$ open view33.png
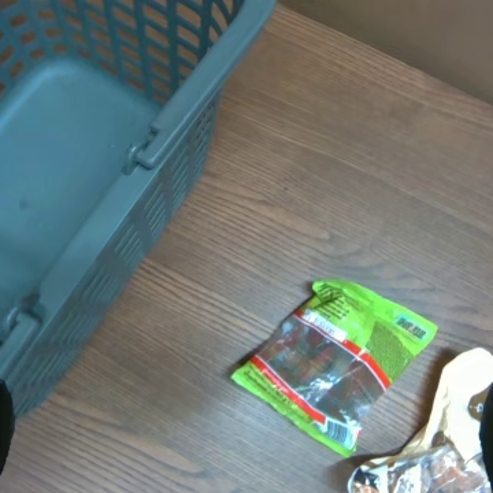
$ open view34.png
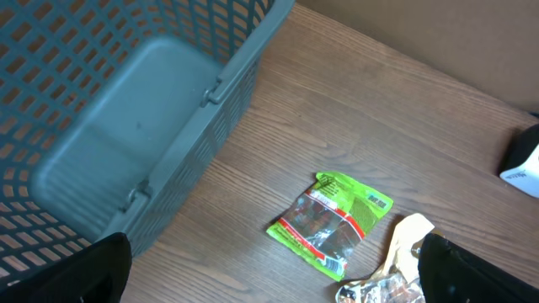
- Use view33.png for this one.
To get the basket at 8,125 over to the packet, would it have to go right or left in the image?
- Right
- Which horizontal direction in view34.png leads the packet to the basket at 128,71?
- Left
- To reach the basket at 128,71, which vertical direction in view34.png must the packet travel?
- Up
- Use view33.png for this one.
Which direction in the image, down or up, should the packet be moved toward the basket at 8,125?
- Up
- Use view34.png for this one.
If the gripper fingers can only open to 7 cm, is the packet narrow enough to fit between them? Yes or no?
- No
